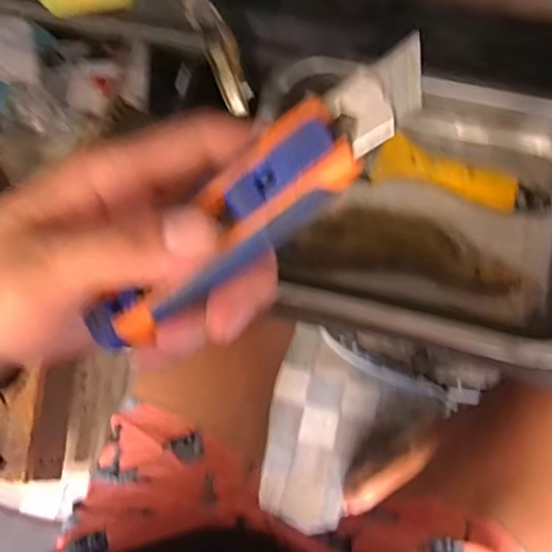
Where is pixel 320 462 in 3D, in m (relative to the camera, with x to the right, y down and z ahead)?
(0.085, 0.359, 1.075)

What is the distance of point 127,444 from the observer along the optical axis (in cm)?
55.4

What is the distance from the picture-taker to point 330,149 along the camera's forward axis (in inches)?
6.63

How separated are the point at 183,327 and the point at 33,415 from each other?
1.902 feet

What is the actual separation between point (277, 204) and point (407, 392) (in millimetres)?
981

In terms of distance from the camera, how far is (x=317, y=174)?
17.1 cm

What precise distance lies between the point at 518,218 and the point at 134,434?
1.330ft

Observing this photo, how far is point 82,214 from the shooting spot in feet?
0.651

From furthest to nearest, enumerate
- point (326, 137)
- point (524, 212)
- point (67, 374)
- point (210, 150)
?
1. point (67, 374)
2. point (524, 212)
3. point (210, 150)
4. point (326, 137)

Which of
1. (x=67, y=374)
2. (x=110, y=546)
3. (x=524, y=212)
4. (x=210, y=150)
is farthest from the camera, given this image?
(x=67, y=374)

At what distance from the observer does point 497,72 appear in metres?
0.424

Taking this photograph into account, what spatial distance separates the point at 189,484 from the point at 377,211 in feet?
1.047

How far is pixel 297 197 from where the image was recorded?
0.578 feet

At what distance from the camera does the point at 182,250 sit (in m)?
0.182

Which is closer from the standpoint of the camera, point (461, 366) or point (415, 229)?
point (415, 229)

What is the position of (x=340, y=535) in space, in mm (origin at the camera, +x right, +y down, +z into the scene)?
(66, 265, 570)

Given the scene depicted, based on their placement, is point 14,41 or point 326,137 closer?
point 326,137

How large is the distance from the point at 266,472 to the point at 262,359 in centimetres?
57.4

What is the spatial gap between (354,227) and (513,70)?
0.547 feet

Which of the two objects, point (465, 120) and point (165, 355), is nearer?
point (165, 355)

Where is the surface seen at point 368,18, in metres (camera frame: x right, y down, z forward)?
(0.064, -0.177, 0.384)

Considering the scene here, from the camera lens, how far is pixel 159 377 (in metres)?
0.563

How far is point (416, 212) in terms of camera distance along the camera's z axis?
43.6cm
